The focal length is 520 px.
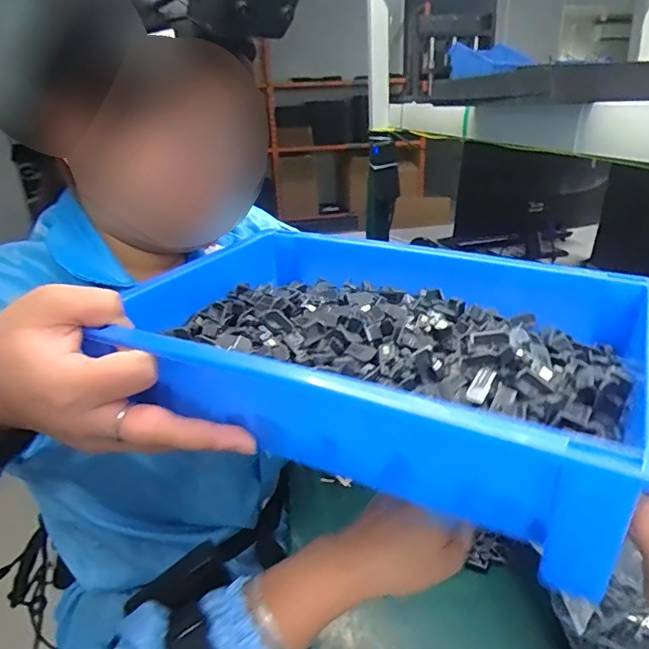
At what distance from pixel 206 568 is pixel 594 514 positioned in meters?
0.27

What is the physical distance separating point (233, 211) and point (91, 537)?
36.8 cm

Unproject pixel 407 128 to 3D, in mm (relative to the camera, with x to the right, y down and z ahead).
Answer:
(180, -424, 1125)

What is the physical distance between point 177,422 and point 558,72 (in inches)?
18.70

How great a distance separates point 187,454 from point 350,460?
0.935ft

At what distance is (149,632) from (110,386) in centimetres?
17.3

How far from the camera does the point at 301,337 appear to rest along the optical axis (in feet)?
1.07

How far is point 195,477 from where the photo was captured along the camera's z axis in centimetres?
50.4

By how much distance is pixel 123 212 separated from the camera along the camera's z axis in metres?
0.49

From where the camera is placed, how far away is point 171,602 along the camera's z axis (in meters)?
0.34

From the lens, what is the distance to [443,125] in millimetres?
1090

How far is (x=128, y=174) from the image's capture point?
0.46 m

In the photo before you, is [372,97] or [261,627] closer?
[261,627]

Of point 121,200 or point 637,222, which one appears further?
point 637,222

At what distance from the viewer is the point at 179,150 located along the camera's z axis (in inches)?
18.21

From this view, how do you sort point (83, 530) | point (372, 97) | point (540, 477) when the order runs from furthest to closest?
point (372, 97), point (83, 530), point (540, 477)

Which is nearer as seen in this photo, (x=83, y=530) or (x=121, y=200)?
(x=121, y=200)

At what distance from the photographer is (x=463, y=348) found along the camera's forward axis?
29.3 centimetres

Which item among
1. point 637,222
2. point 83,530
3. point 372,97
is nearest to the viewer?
point 83,530

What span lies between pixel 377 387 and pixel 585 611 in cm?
33.1

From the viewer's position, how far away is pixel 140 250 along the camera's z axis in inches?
21.61

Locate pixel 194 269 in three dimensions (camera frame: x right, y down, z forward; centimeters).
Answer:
(-9.4, -4.0, 37.8)

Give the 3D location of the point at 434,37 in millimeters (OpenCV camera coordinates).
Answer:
(232, -604, 1098)
